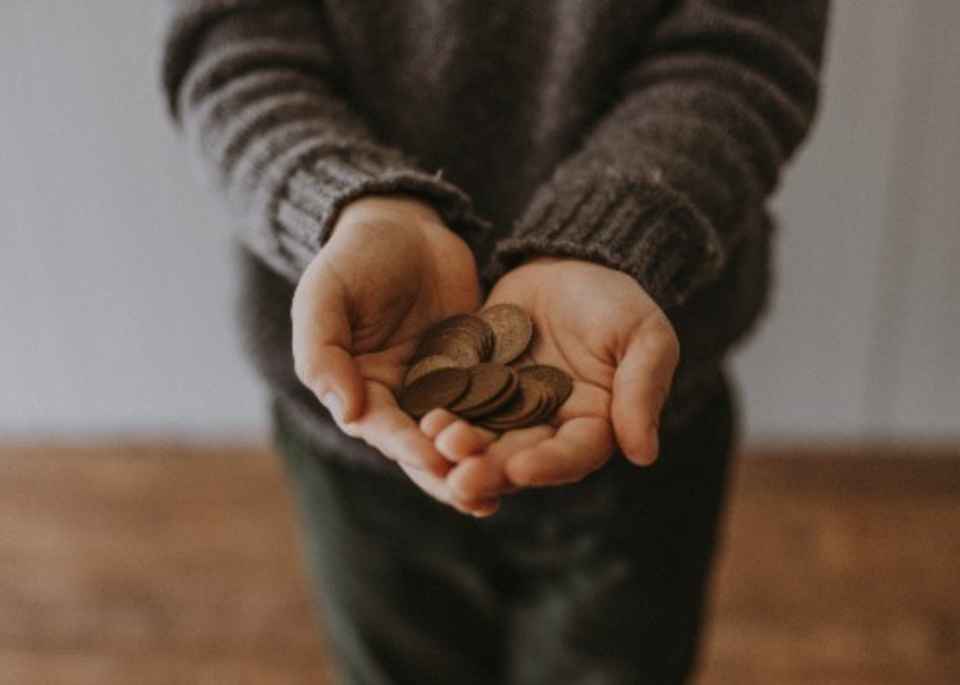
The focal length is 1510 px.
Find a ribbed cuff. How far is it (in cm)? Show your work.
Position in the image: (617, 232)
Opposite edges: (523, 218), (721, 250)
Apparent size = sqrt((721 - 523)**2 + (250 - 218)**2) = 201 px
Physical size ~ 7.6 cm
Depth = focal length * physical size / apparent size = 1510 * 7.6 / 201 = 57.1 cm
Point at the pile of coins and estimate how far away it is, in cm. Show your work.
Position in the image: (483, 371)
Opposite edges: (411, 362), (572, 383)
Apparent size = sqrt((572 - 411)**2 + (383 - 362)**2) = 162 px
Physical size ~ 5.8 cm
Depth = focal length * physical size / apparent size = 1510 * 5.8 / 162 = 54.1 cm
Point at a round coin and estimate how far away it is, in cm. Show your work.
Position in the image: (458, 340)
Opposite edges: (417, 348), (491, 336)
Apparent size = sqrt((491 - 417)**2 + (348 - 336)**2) = 75 px
Physical size ~ 2.8 cm
Depth = focal length * physical size / apparent size = 1510 * 2.8 / 75 = 56.4 cm
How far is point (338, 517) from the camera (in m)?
0.702
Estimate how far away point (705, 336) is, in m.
0.629
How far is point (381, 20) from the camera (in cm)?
62.8
